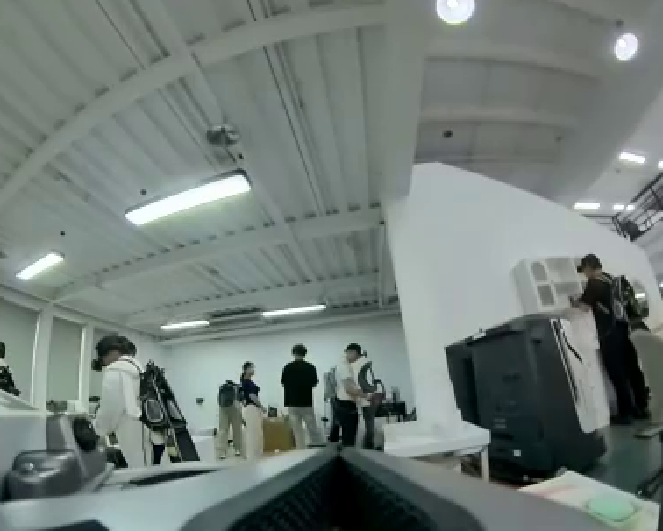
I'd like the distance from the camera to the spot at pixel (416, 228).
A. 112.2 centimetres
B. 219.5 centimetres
B. 219.5 centimetres
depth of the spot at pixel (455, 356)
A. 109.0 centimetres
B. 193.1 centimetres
B. 193.1 centimetres
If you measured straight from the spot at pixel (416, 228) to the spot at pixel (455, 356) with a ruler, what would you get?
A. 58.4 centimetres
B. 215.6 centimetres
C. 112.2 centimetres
C. 112.2 centimetres
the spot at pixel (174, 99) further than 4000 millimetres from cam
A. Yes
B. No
B. No
